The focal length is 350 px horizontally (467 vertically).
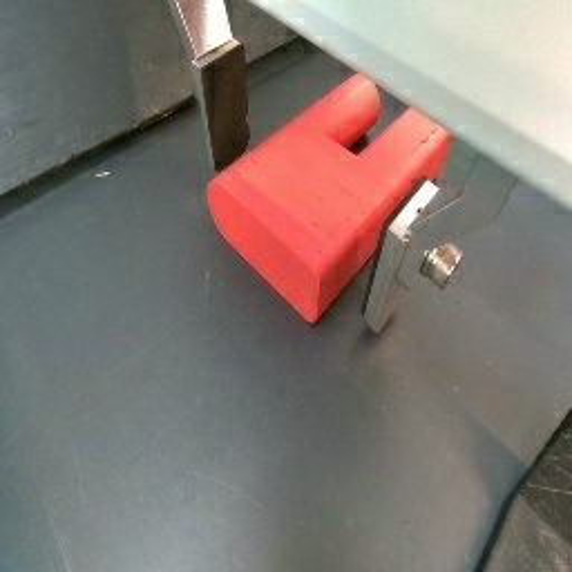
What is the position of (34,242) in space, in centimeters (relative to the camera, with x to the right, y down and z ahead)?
(-11.1, -1.5, 15.7)

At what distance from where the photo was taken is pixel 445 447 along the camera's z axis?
112mm

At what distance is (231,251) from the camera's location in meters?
0.154

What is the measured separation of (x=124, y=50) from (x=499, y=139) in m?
0.190

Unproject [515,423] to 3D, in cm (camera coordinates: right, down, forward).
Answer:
(7.9, 3.5, 11.5)

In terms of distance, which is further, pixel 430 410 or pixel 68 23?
pixel 68 23

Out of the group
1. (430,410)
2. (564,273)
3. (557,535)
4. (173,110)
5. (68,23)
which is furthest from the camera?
(173,110)

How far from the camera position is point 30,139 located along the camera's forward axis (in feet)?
0.542

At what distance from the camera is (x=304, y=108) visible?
0.214m

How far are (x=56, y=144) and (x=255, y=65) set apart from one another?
0.409 ft

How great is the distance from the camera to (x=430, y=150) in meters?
0.155

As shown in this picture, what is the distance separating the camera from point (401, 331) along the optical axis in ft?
0.438

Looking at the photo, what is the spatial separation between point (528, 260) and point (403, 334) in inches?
2.70

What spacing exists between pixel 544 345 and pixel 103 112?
216 mm

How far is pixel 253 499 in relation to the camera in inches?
4.10

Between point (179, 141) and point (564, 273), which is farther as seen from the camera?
point (179, 141)

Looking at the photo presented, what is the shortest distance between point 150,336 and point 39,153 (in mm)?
98

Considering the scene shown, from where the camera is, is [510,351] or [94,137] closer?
[510,351]

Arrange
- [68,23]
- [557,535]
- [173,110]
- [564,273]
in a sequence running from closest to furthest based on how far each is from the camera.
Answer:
[557,535] < [564,273] < [68,23] < [173,110]

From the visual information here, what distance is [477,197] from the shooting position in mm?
89

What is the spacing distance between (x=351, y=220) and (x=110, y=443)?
10.1 centimetres

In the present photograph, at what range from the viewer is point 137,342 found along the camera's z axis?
0.131 meters

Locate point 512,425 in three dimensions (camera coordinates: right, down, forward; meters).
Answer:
(0.078, 0.035, 0.115)
